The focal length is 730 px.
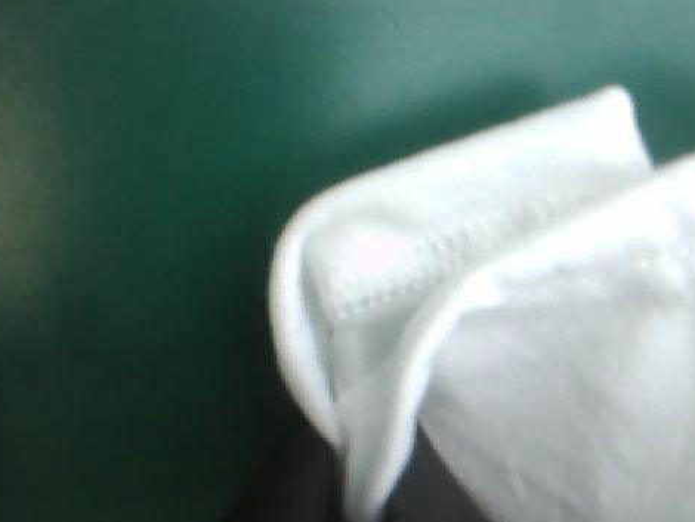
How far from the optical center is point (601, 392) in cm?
11.4

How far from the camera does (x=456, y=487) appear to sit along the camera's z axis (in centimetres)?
8.9

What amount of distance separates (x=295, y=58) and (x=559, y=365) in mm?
61

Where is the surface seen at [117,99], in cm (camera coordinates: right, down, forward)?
(-3.1, -2.2, 9.9)

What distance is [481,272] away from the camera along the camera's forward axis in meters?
0.11

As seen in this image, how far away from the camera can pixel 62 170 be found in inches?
4.00

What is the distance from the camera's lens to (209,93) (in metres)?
0.10

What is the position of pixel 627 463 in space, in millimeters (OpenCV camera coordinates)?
(44, 32, 117)

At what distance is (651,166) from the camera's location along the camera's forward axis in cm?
10.6

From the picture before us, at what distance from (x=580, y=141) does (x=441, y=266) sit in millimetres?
26

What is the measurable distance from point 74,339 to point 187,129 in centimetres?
3.6

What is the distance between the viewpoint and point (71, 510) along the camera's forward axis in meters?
0.12

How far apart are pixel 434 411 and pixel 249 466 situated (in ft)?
0.11

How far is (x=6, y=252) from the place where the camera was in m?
0.10

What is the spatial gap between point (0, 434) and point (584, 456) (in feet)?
0.30

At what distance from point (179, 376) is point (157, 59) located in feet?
0.15

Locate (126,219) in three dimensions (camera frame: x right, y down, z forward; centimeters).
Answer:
(-3.1, -0.6, 10.5)

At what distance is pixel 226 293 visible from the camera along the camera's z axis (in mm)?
110
